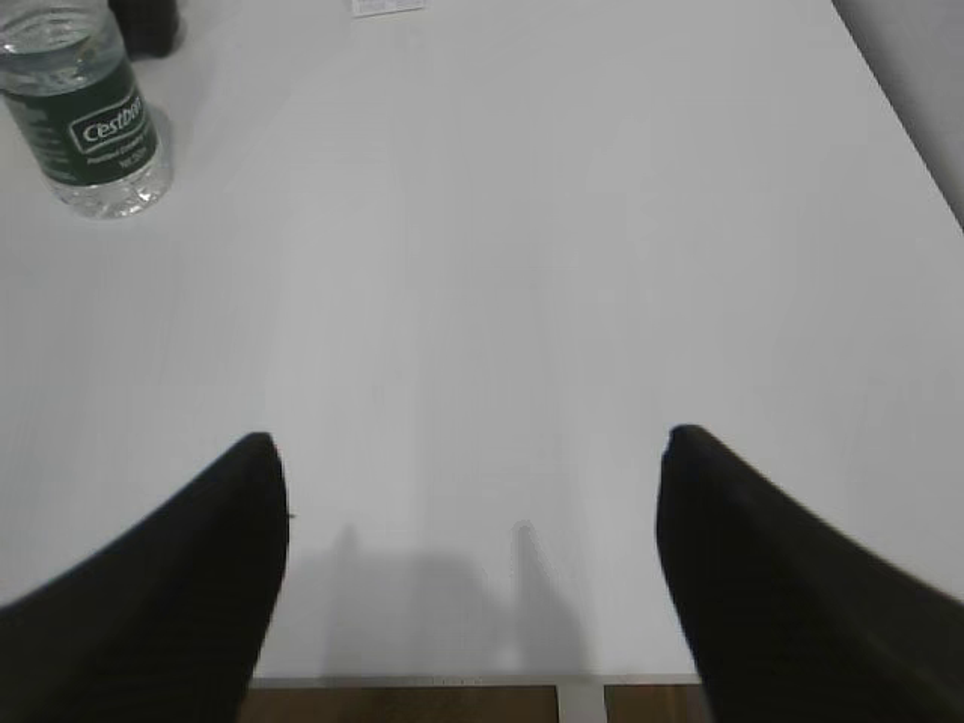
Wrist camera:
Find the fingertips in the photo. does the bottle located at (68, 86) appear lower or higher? Higher.
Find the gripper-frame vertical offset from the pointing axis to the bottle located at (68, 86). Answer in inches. Up 1.5 in.
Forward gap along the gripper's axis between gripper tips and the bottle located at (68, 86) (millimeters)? 237 mm.
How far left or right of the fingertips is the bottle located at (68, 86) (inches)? Left 6.7 in.
